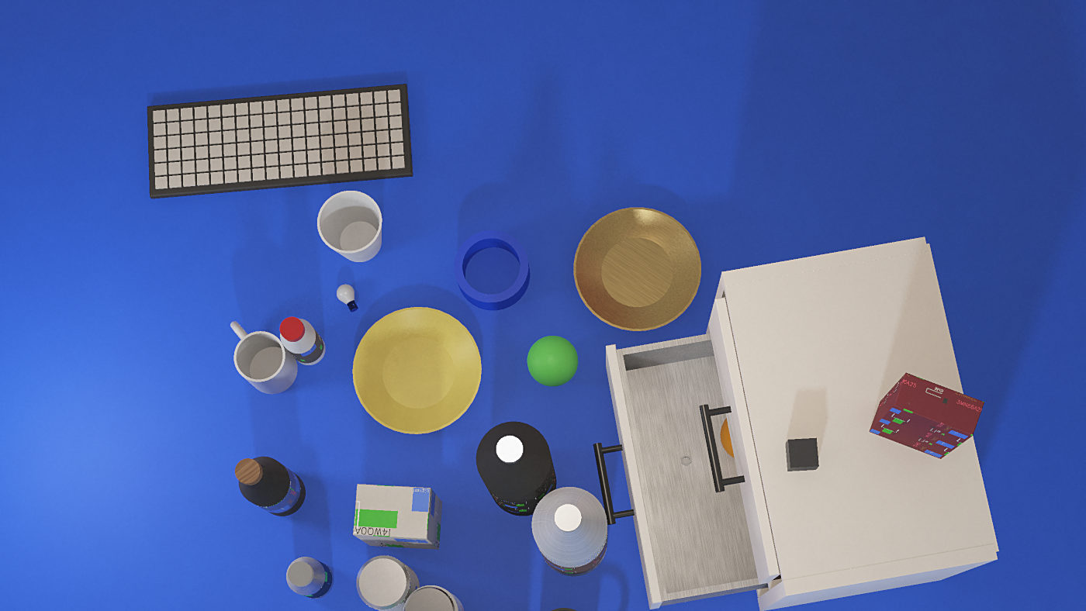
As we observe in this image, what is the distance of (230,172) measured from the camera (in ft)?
7.815

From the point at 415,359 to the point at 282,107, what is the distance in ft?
1.298

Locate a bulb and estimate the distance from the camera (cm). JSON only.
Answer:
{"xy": [347, 296], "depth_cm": 233.3}

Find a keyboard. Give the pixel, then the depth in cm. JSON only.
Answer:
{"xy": [279, 141], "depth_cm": 238.9}

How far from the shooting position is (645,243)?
2.352 m

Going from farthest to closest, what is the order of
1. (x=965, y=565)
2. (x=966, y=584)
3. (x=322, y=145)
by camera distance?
(x=322, y=145) > (x=966, y=584) > (x=965, y=565)

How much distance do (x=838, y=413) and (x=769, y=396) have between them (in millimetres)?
78

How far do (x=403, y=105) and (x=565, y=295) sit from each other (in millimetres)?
343

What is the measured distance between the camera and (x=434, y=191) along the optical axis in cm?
238.3

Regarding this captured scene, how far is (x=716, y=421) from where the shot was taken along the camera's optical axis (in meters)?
2.280

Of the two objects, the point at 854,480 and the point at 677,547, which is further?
the point at 677,547

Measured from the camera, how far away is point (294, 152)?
238.5 centimetres

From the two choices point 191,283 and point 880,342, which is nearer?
point 880,342

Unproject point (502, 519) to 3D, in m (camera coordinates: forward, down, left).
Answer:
(2.282, 0.278, 0.053)

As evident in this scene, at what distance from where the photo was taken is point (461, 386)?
2313 mm

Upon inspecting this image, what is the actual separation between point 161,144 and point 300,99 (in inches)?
7.80

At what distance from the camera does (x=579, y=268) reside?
7.647 ft

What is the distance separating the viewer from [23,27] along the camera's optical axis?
2458 millimetres

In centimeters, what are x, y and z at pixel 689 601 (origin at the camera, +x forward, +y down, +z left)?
(225.1, 37.9, -18.7)
